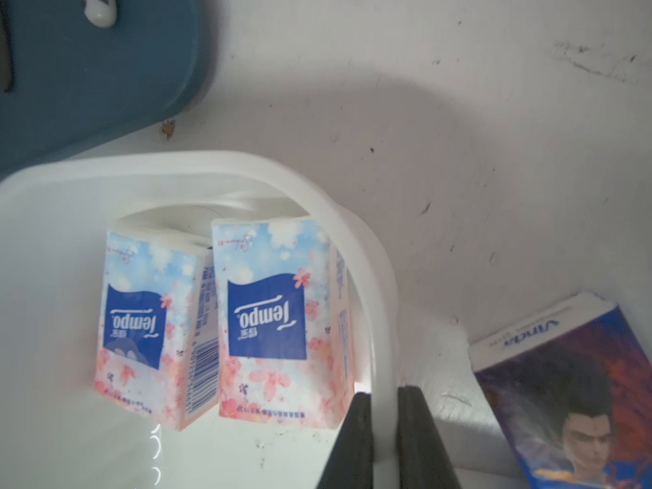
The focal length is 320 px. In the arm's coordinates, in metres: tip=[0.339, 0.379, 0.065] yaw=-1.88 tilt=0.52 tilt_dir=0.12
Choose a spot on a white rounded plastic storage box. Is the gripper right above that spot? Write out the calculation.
White rounded plastic storage box: at (42, 263)
Going straight down, the gripper lands at: (392, 338)
Offset right in the image ≈ -0.138 m
Offset up in the image ≈ 0.031 m
Image right, in the arm's axes = (cos(yaw), sin(yaw)) = (cos(-1.88), sin(-1.88)) = (-0.304, -0.953)
Image up, in the arm's axes = (-sin(yaw), cos(yaw)) = (0.953, -0.304)
Move = offset right × image right + offset up × image up = -0.138 × (-0.304, -0.953) + 0.031 × (0.953, -0.304) = (0.071, 0.122) m
Goal = tip + move = (0.339, 0.379) + (0.071, 0.122) = (0.410, 0.501) m
Length of the move = √(0.071² + 0.122²) = 0.141 m
Lined up (within 0.02 m)? 0.141 ≥ 0.02, so no
